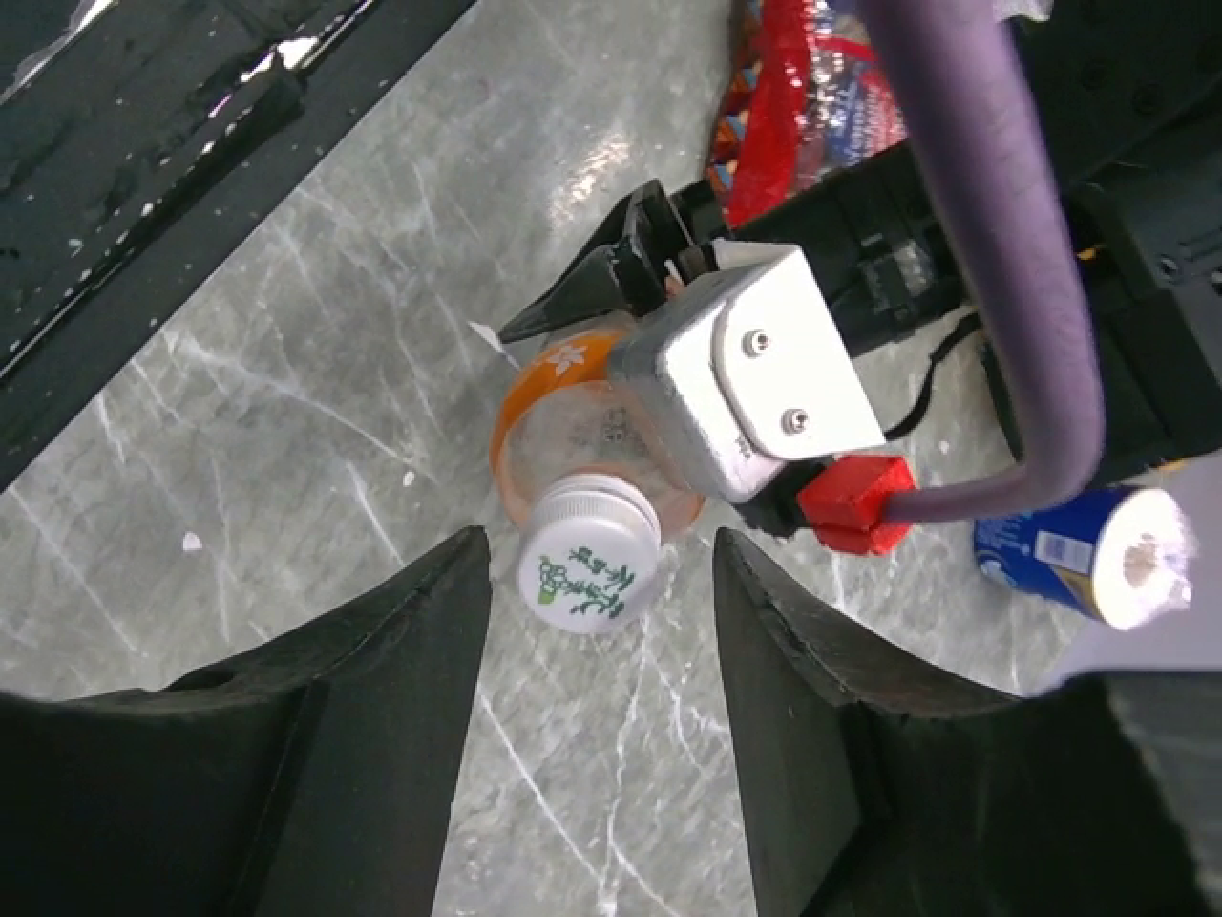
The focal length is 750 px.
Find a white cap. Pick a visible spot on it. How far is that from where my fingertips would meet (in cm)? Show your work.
Where the fingertips would meet: at (598, 547), depth ≈ 14.9 cm
White cap: at (592, 535), depth ≈ 15.3 cm
Ahead = object depth - fingertip depth = 15.3 - 14.9 = 0.4 cm
Right of the fingertips ≈ -0.1 cm
Down from the fingertips ≈ -0.2 cm
Distance = √(ahead² + right² + down²) = √(0.4² + (-0.1)² + (-0.2)²) = 0.5 cm
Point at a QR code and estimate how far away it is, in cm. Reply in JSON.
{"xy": [1054, 549], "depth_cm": 54.0}
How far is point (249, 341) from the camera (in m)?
0.357
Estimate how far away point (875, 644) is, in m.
0.090
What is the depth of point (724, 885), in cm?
55.2
